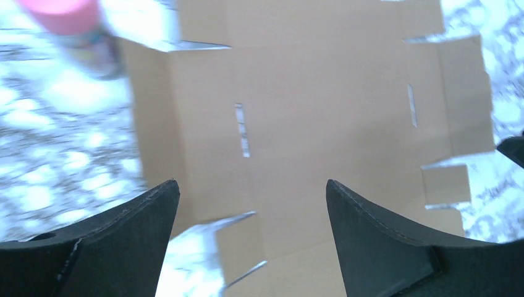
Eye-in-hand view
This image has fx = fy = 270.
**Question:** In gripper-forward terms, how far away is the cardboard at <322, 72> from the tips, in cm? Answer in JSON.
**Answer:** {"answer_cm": 20.7}

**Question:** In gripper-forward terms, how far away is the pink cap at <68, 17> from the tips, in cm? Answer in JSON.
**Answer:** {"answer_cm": 6.8}

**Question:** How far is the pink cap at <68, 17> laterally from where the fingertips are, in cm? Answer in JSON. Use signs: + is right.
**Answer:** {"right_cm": -9.9}

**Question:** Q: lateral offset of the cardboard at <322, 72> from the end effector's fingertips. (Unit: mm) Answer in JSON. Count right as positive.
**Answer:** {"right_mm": 81}

